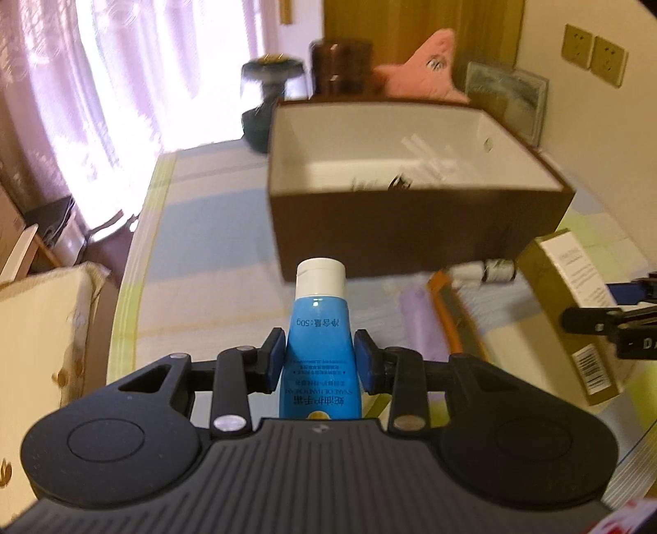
Input: Pixel (313, 144) is how far from the camera?
Output: Approximately 0.460 meters.
Input: For pixel (410, 273) and pixel (216, 514), how much farther from the camera is the first?
Output: It's 0.299 meters farther away.
Input: How far is pixel (132, 182) from me, looking through this camera?
Output: I'd say 1.341 meters.
